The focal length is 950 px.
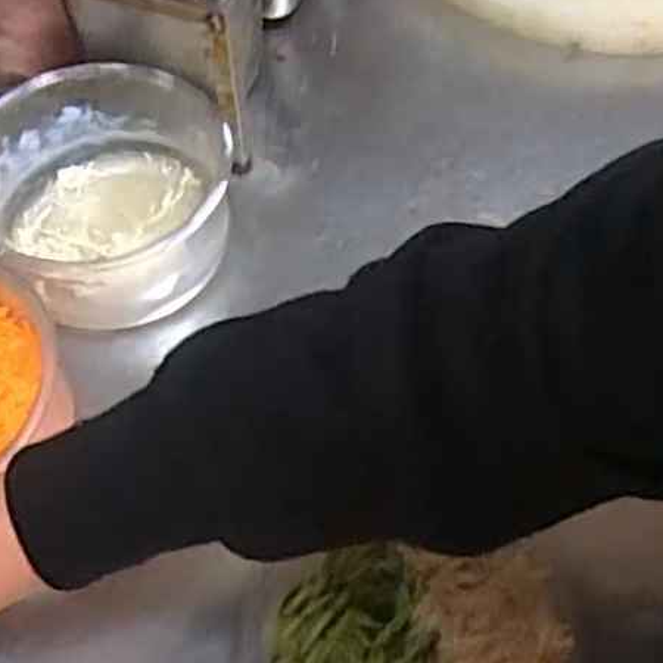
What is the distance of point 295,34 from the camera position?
0.817 meters

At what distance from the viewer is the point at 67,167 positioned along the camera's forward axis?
73.6 cm

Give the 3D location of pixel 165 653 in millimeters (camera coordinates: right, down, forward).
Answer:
(-94, 183, 566)

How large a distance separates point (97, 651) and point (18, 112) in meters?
0.357

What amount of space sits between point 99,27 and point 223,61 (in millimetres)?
115

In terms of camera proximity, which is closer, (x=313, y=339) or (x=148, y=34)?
(x=313, y=339)

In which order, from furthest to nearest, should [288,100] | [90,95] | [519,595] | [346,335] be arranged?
[288,100], [90,95], [519,595], [346,335]

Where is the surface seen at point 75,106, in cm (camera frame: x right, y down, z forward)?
(-18.4, -16.2, 68.7)

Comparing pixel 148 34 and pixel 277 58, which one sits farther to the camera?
pixel 277 58

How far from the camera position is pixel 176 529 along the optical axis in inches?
16.54

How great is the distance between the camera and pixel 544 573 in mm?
510

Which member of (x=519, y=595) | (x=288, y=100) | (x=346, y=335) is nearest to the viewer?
(x=346, y=335)

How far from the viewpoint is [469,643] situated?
1.579 feet

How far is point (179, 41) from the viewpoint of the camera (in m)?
0.692

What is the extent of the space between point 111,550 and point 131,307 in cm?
24.8

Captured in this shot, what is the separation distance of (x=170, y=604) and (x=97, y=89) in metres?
0.355

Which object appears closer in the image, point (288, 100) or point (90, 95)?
point (90, 95)

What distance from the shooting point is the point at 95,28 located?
27.51 inches

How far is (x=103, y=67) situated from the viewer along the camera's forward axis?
669 millimetres

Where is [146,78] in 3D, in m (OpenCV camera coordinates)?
(-0.132, -0.180, 0.676)

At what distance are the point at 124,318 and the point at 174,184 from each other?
13.8cm

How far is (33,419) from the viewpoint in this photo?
58.3 centimetres

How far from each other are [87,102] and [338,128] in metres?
0.205
